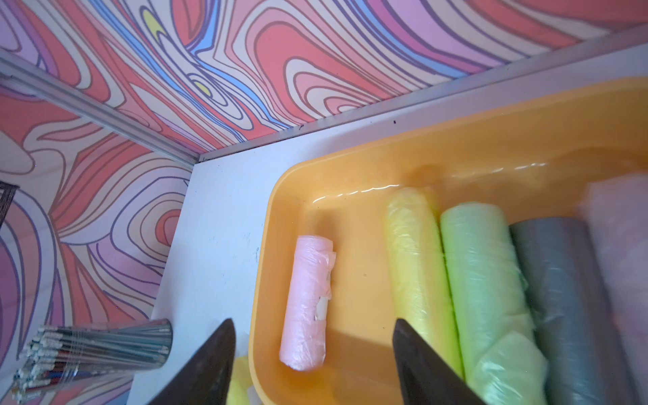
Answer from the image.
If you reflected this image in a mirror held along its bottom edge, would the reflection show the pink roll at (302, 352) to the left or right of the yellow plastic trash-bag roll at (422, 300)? left
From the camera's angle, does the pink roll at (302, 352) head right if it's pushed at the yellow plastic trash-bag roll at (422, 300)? yes
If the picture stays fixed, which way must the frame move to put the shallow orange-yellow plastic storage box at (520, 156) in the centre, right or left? right
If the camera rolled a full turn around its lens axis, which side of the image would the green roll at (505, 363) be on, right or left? right
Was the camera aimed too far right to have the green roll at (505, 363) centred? no
